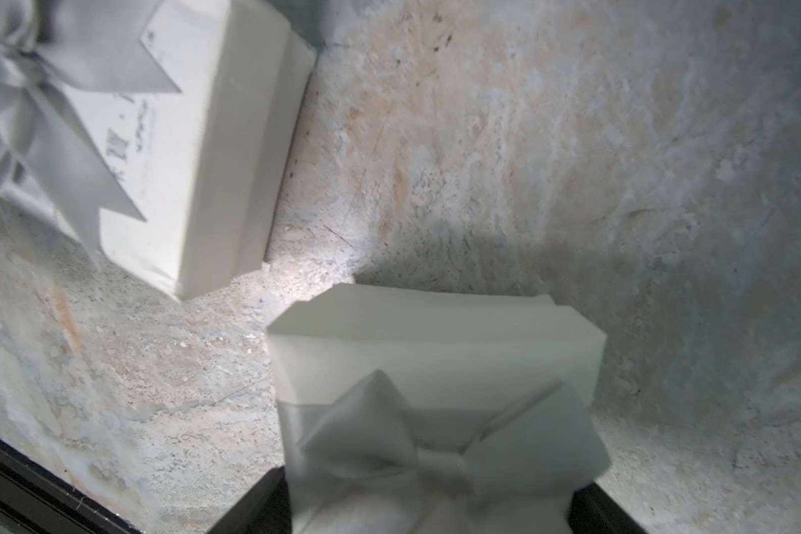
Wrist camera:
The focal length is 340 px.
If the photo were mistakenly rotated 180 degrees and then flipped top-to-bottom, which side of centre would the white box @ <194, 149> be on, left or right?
Right
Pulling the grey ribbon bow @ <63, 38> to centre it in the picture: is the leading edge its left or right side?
Right
